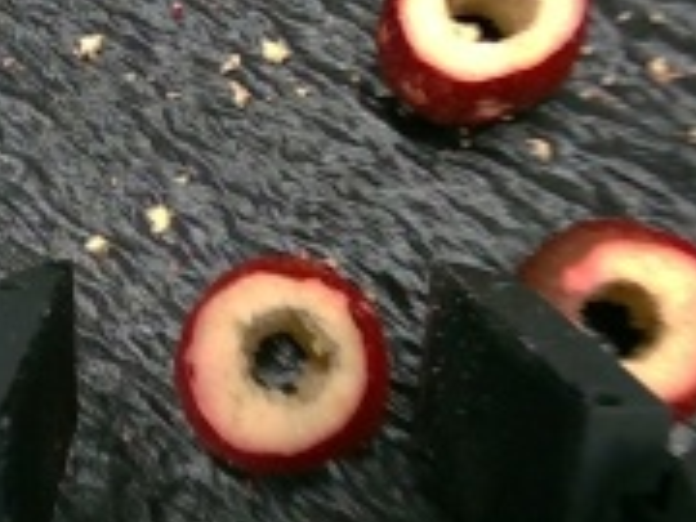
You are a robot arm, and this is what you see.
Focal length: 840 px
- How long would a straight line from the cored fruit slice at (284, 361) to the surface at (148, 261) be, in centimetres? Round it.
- 3 cm.
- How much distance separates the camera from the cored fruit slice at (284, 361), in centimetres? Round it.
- 12 cm.
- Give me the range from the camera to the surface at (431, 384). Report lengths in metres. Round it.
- 0.11 m.
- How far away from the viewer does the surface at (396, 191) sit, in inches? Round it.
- 6 in.
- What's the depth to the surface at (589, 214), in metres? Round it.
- 0.14 m.
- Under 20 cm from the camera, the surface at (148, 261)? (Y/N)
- Y.
